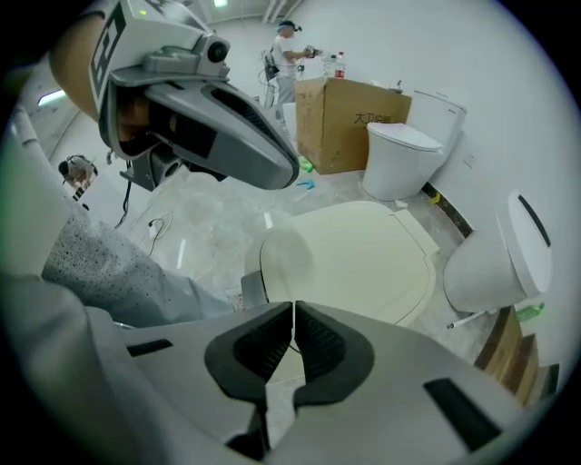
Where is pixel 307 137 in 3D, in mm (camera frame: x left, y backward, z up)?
(-109, -1017, 824)

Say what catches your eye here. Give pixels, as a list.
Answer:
- lid (359, 259)

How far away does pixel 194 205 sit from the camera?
0.950m

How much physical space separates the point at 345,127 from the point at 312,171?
0.429m

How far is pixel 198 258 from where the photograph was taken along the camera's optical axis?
69.2 centimetres

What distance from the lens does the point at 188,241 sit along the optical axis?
761 mm

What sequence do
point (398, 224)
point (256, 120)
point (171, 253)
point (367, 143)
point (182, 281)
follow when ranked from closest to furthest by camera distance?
point (256, 120)
point (398, 224)
point (182, 281)
point (171, 253)
point (367, 143)

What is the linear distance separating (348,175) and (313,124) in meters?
0.486

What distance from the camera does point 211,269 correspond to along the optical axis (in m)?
0.653

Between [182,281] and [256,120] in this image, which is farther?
[182,281]

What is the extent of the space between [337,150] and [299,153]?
499mm

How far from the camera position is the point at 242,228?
792 mm

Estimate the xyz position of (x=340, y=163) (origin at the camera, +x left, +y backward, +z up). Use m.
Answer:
(-0.378, -1.012, 0.586)

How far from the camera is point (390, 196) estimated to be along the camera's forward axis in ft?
2.743

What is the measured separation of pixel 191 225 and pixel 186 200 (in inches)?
14.32

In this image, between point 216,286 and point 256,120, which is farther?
point 216,286

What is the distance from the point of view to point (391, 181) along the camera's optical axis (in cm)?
73.8

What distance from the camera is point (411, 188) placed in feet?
2.605
